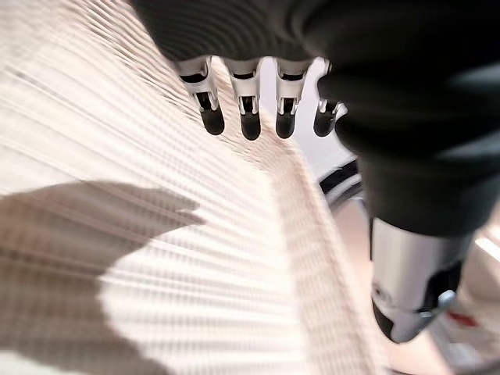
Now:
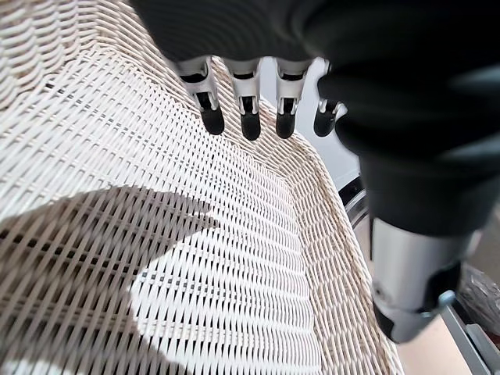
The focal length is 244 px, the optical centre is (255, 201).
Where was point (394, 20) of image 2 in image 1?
on the gripper
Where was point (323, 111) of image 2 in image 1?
on the gripper
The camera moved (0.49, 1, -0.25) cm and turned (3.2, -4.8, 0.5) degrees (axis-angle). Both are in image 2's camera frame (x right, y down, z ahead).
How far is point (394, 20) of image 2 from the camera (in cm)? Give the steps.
Same point in image 1: it moves with the camera, so can't triangulate
Depth by eye ≈ 4.2 cm
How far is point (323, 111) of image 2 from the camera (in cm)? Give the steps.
Same point in image 1: it moves with the camera, so can't triangulate
Depth by eye ≈ 14.5 cm
